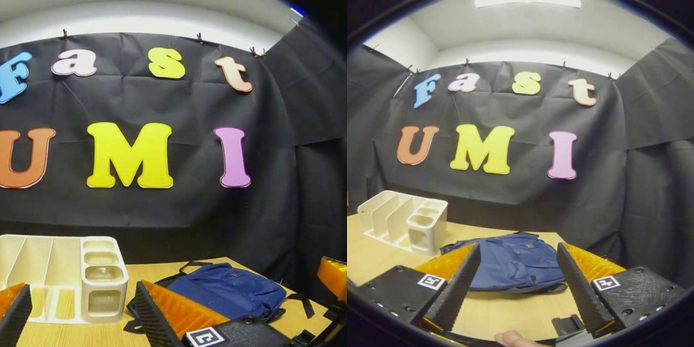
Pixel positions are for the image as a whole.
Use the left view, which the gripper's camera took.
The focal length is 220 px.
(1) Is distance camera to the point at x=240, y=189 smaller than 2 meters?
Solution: yes
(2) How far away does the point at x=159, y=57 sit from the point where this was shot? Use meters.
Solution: About 0.963 meters.
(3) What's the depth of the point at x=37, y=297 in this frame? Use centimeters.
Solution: Roughly 35.8 centimeters.
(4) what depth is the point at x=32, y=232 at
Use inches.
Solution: 24.8 inches, roughly.
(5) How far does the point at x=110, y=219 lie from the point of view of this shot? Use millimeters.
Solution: Maybe 747 millimeters.
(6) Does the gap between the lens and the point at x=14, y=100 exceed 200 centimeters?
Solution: no
